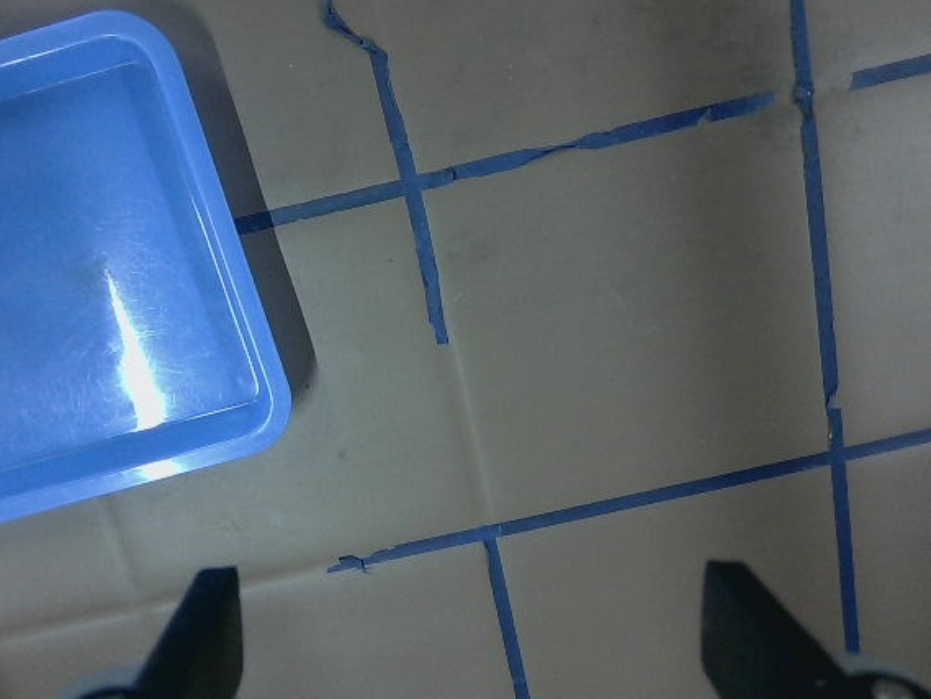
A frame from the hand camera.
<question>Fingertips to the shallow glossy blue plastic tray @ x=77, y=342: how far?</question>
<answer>38.5 centimetres</answer>
